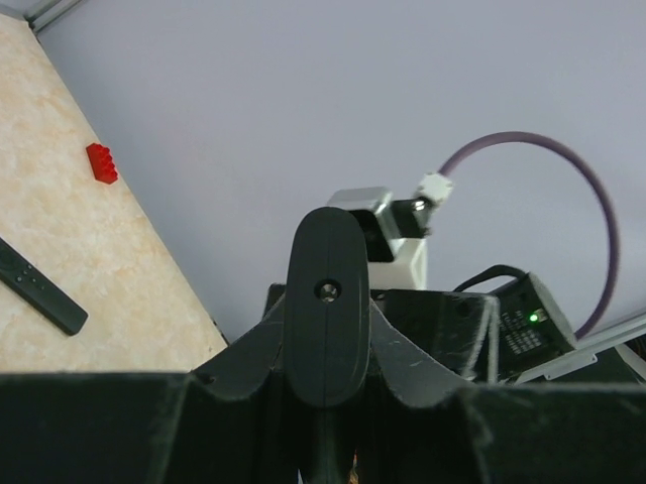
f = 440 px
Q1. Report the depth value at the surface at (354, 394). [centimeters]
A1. Maybe 7.0 cm.

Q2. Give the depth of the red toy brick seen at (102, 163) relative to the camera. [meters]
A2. 0.722 m or so.

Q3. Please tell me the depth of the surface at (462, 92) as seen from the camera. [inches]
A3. About 29.7 in.

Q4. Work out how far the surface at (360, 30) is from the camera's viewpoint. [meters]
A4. 0.748 m.

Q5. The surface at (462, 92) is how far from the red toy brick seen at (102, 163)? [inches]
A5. ~24.6 in

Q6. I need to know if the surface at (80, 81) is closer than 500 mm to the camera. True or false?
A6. false

